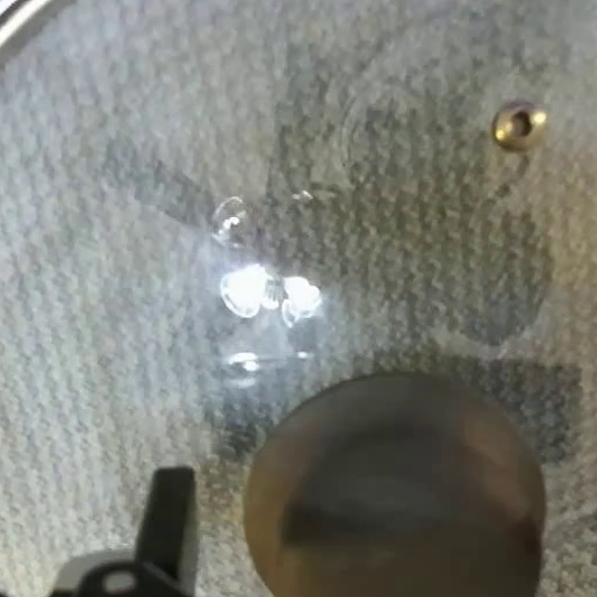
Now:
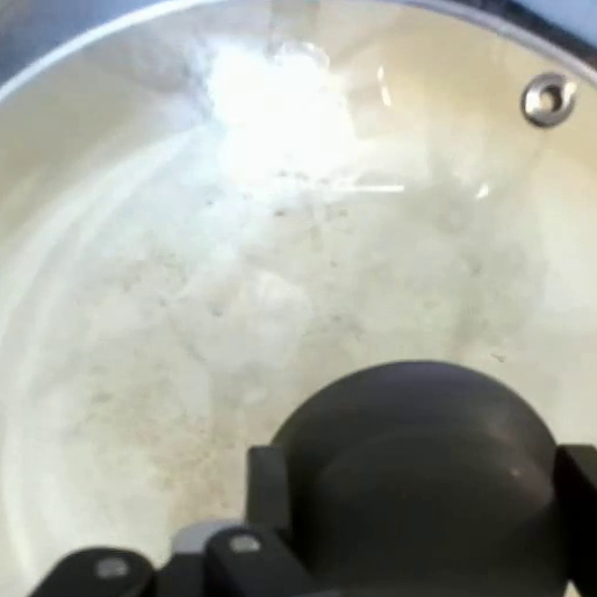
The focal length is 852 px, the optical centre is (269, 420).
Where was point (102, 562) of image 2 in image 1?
on the gripper
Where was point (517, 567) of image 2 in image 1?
moved
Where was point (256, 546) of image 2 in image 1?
on the gripper
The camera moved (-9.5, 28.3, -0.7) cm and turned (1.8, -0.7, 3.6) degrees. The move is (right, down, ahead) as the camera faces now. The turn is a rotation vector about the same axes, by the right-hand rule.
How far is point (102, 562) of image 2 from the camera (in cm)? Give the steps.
Same point in image 1: it moves with the camera, so can't triangulate
Estimated depth ~ 11.7 cm
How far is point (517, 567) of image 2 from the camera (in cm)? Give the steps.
Same point in image 1: it moved, so can't triangulate
Estimated depth ~ 15.2 cm
